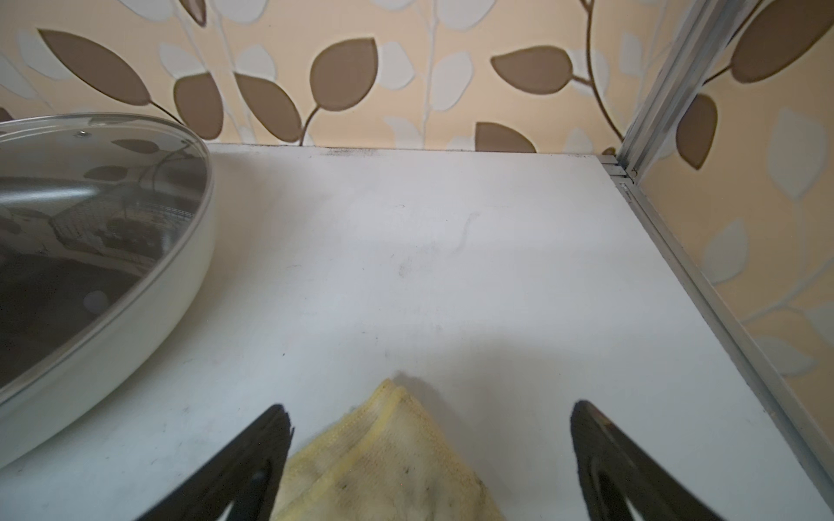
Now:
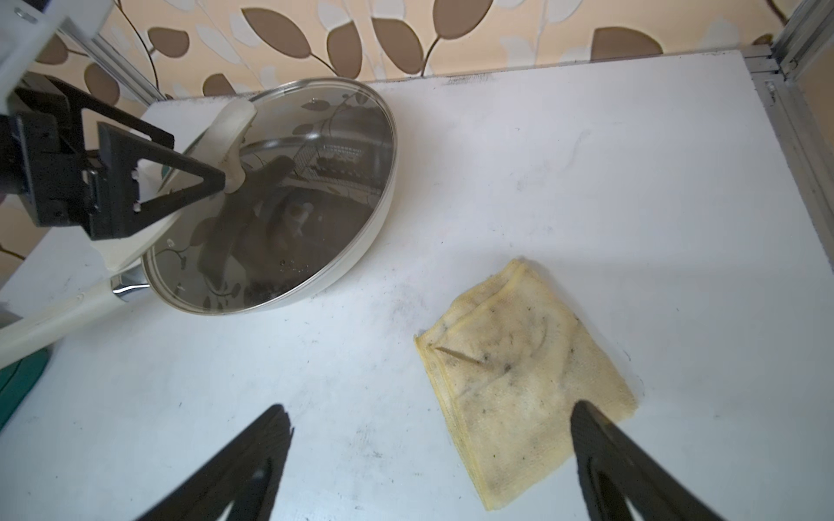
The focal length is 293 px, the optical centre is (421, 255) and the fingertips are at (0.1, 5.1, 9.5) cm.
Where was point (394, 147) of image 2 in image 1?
[203, 200]
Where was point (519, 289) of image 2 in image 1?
[392, 434]
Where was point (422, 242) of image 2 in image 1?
[251, 355]
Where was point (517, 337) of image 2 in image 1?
out of view
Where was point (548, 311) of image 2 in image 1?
[435, 475]
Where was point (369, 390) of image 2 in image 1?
out of view
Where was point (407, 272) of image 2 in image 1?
[211, 413]
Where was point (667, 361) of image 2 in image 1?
out of view
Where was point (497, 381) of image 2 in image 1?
out of view
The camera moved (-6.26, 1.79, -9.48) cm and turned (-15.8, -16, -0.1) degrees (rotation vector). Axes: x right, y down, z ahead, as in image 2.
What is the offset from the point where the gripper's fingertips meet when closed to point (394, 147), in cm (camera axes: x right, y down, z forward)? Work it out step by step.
In image 1: (203, 200)
Lens distortion: small
Corrected for the turn = (203, 200) rotated by (15.8, 16, 0.1) degrees = (298, 125)
Parallax in x = 298 - 394 = -96 px
Pixels from centre = 298 - 421 = -123 px
Depth = (focal length × move right - pixels from centre × move ahead) / parallax = (293 × (-6.26) - (-123) × (-9.48)) / (-96) = (-1834.18 - 1166.04) / (-96) = -3000.22 / (-96) = 31.3 cm
Right of the camera ≈ -2.9 cm
Down from the camera ≈ -10.8 cm
Offset = (right, down, depth) - fingertips = (-2.9, -10.8, 31.3) - (0.1, 5.1, 9.5) = (-3.0, -15.9, 21.8) cm
Would closing now pinch that exact spot? no
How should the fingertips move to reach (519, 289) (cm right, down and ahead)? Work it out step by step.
In image 1: (392, 434)
Lens distortion: small, but non-square pixels can throw off triangulation
Depth ≈ 28.8 cm
Right of the camera ≈ 9.7 cm
Down from the camera ≈ 3.1 cm
Offset = (right, down, depth) - fingertips = (9.7, 3.1, 28.8) - (0.1, 5.1, 9.5) = (9.6, -2.0, 19.3) cm
Would closing now pinch that exact spot? no
